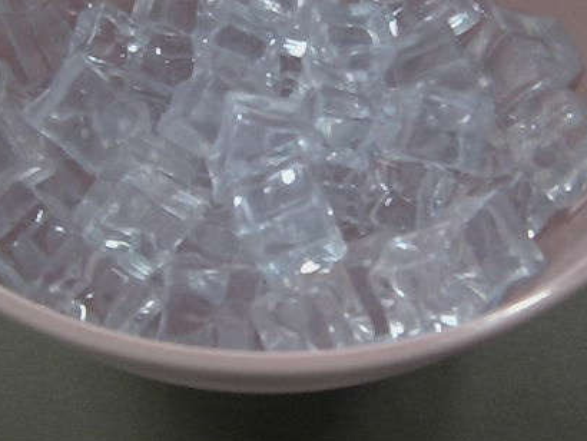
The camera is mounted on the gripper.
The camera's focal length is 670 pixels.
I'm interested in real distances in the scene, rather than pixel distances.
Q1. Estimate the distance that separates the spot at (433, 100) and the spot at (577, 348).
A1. 98 mm

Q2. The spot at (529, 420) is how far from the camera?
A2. It's about 205 mm away.

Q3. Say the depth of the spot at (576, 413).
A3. Somewhere near 207 mm.

